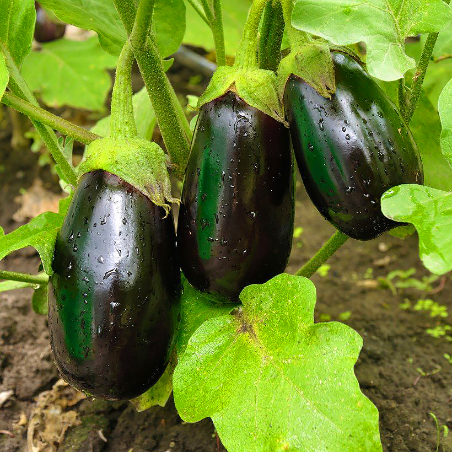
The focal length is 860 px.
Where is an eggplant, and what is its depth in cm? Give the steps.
Location: (113, 290)
Edge pixels: (113, 175), (113, 399)
Size in pixels = 399 - 175 = 224 px
True size ≈ 13.7 cm
Depth = focal length · true size / size in pixels = 860 · 13.7 / 224 = 52.6 cm
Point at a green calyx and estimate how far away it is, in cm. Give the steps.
Location: (129, 144)
Edge pixels: (124, 45), (167, 214)
Size in pixels = √((167 - 124)² + (214 - 45)²) = 174 px
True size ≈ 10.9 cm
Depth = focal length · true size / size in pixels = 860 · 10.9 / 174 = 53.9 cm
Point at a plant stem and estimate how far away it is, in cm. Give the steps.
Location: (123, 98)
Edge pixels: (120, 139), (126, 41)
Size in pixels = √((126 - 120)² + (139 - 41)²) = 98 px
True size ≈ 6.2 cm
Depth = focal length · true size / size in pixels = 860 · 6.2 / 98 = 54.4 cm
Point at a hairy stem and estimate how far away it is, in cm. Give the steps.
Location: (39, 127)
Edge pixels: (1, 49), (74, 186)
Size in pixels = √((74 - 1)² + (186 - 49)²) = 155 px
True size ≈ 11.2 cm
Depth = focal length · true size / size in pixels = 860 · 11.2 / 155 = 62.1 cm
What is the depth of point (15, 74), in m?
0.622
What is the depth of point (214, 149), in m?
0.516
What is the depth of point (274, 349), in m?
0.534
